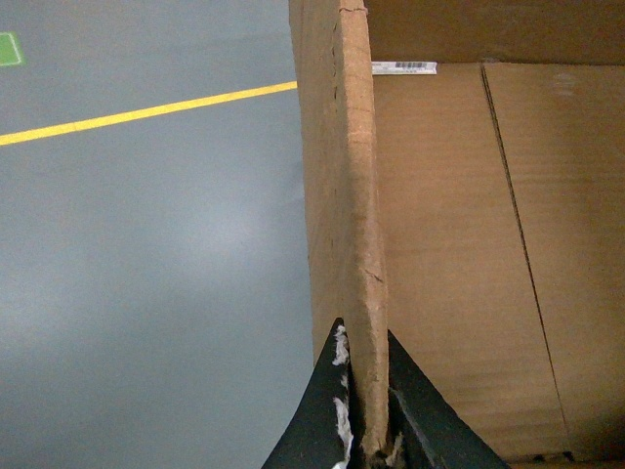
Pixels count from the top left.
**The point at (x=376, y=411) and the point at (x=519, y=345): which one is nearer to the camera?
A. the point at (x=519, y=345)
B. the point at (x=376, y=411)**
B. the point at (x=376, y=411)

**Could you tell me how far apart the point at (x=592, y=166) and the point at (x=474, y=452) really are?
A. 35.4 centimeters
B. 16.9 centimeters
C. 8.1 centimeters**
A. 35.4 centimeters

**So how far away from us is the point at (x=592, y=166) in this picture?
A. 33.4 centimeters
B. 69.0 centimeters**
A. 33.4 centimeters

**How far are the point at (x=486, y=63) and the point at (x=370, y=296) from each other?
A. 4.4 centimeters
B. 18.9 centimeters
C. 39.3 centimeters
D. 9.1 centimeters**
C. 39.3 centimeters

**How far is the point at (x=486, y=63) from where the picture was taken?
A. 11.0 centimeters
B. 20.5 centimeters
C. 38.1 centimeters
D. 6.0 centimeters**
C. 38.1 centimeters

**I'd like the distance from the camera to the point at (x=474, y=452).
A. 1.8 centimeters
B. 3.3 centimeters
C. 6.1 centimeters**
C. 6.1 centimeters

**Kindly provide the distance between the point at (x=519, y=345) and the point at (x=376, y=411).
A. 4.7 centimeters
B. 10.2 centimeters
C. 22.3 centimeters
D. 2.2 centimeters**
C. 22.3 centimeters

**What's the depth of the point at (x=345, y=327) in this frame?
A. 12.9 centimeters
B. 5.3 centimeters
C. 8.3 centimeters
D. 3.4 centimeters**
C. 8.3 centimeters

